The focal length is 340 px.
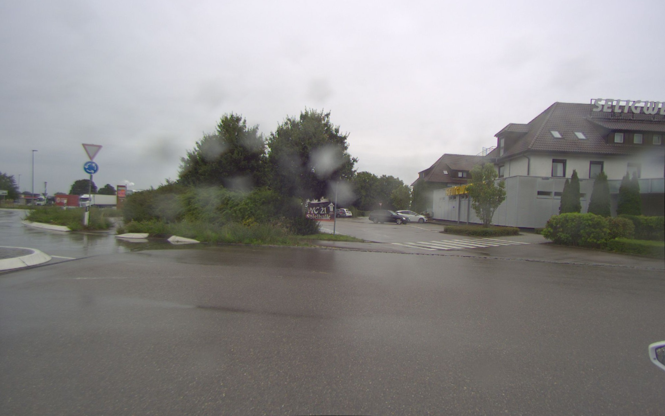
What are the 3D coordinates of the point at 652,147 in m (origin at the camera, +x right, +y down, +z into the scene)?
(27.32, -5.21, 29.34)

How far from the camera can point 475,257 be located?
1064 centimetres

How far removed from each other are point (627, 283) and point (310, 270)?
1228 cm

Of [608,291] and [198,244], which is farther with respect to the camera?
[198,244]

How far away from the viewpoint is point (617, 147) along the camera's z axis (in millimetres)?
29244

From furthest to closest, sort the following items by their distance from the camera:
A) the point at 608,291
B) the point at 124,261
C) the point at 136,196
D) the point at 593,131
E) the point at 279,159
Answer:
the point at 593,131 → the point at 136,196 → the point at 279,159 → the point at 124,261 → the point at 608,291

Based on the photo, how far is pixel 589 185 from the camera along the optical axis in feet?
72.6

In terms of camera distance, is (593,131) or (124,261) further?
(593,131)

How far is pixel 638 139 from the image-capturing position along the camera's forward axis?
97.8 feet

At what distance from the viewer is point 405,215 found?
35663 millimetres

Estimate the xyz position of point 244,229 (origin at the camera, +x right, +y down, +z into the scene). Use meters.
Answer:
(-3.57, 0.71, 13.35)

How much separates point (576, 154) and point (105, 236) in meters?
35.0

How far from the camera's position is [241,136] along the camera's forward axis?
2024 centimetres

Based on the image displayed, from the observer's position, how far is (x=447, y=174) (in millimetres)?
61055

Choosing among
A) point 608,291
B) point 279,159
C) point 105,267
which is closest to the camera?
point 608,291

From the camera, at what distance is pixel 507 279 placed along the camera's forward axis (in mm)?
7103

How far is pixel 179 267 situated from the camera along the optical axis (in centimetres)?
725

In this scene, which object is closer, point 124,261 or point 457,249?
point 124,261

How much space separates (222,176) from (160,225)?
7.72 meters

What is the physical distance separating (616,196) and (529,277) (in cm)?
2036

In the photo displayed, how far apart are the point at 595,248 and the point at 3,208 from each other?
1948 centimetres

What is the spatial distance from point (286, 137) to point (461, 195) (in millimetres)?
23325

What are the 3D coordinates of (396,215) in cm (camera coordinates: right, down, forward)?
(647, 50, 3569)
